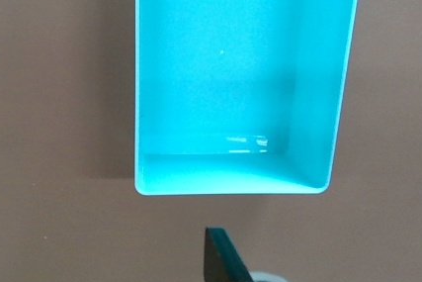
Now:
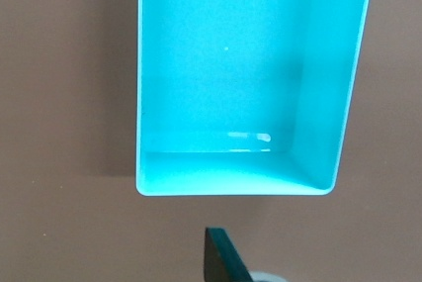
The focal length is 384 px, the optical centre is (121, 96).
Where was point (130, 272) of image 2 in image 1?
[130, 274]
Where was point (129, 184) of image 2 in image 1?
[129, 185]
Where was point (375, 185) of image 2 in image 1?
[369, 185]
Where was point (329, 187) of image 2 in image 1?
[324, 186]
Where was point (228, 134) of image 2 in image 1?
[225, 135]
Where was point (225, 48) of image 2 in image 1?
[221, 52]
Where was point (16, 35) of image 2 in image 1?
[18, 40]
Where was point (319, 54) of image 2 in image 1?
[312, 57]
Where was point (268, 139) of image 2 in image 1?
[264, 140]
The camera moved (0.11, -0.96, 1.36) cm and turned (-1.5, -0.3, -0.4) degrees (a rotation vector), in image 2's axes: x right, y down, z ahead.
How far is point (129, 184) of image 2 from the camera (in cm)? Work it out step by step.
Same point in image 1: (129, 185)
Lens distortion: small
Corrected for the turn = (129, 185) rotated by (1.5, 0.3, 0.4) degrees = (130, 175)
Shift in y = 175 - 184 = -9 px, too small to triangulate
Estimated depth ~ 57.5 cm
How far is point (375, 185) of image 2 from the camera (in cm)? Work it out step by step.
Same point in image 1: (369, 185)
Lens distortion: small
Corrected for the turn = (369, 185) rotated by (1.5, 0.3, 0.4) degrees = (370, 176)
Shift in y = 176 - 185 = -9 px, too small to triangulate
Estimated depth ~ 57.4 cm
